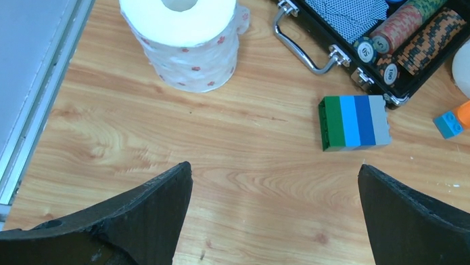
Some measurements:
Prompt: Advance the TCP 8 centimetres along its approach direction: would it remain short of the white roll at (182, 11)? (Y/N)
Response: Y

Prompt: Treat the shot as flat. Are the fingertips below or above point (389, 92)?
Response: The fingertips appear below point (389, 92) in the shot.

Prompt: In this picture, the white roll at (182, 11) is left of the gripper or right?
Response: The white roll at (182, 11)? left.

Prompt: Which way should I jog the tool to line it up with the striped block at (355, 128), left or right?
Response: Right, judging by the image.

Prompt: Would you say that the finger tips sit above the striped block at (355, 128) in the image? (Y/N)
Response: N.

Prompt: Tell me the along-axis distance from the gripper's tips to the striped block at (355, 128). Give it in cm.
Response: 15.0 centimetres.

